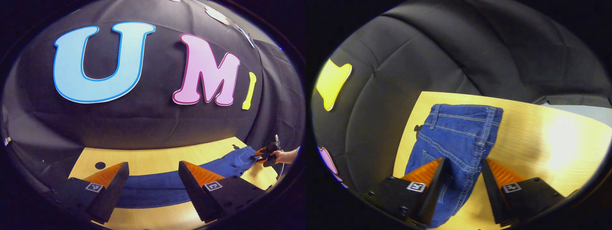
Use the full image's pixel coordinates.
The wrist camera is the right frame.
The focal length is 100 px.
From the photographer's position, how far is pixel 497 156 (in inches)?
4.75

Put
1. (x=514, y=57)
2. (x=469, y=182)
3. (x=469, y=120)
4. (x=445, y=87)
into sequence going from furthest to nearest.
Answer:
(x=445, y=87) > (x=514, y=57) > (x=469, y=120) > (x=469, y=182)

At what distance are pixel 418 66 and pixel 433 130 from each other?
1.031 feet

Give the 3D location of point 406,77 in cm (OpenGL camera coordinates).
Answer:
(-19.8, 16.1, -32.1)

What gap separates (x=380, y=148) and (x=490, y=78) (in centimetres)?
61.3

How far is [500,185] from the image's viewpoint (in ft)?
0.20

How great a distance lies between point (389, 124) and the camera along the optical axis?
30.8 cm

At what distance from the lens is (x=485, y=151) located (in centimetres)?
12.7

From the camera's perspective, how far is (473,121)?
6.07 inches

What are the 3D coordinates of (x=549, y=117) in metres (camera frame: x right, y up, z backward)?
(0.117, -0.003, -0.093)

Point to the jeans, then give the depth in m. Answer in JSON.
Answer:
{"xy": [461, 130], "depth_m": 0.158}

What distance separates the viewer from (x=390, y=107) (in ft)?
0.99

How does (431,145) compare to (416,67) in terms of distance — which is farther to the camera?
(416,67)

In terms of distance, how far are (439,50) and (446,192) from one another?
55.2 cm

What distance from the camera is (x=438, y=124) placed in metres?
0.20

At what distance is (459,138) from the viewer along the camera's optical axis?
0.15 meters

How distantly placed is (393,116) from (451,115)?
0.26 meters

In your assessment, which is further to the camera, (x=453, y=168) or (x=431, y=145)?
(x=431, y=145)
